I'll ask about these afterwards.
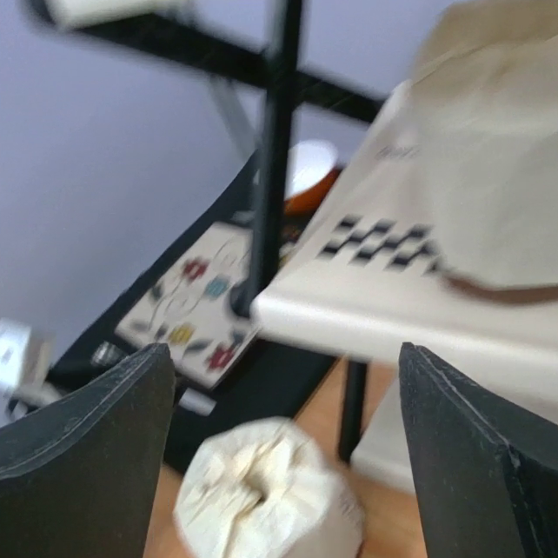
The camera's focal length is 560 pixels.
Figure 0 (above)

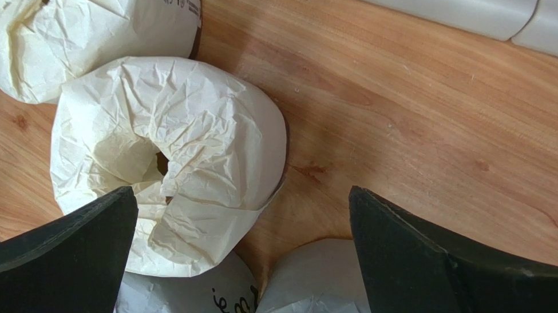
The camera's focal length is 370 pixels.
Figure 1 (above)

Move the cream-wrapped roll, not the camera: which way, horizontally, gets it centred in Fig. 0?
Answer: left
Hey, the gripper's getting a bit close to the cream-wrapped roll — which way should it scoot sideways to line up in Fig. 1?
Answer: left
